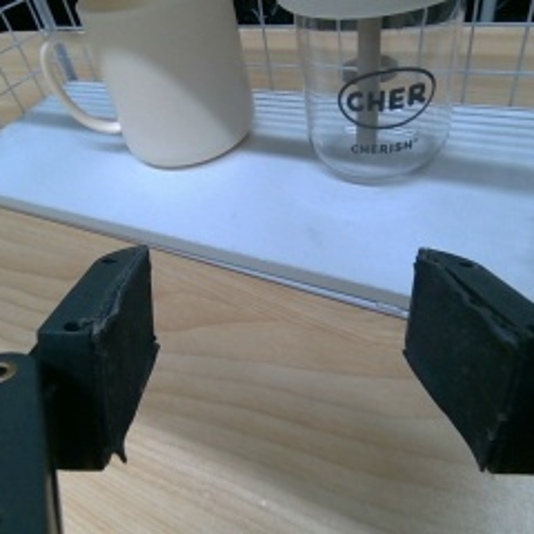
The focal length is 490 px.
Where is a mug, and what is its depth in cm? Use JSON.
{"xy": [165, 76], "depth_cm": 25.1}
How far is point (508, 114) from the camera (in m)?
0.27
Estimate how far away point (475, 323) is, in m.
0.07
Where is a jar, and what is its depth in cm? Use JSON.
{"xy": [379, 94], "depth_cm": 20.4}
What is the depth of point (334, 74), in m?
0.21
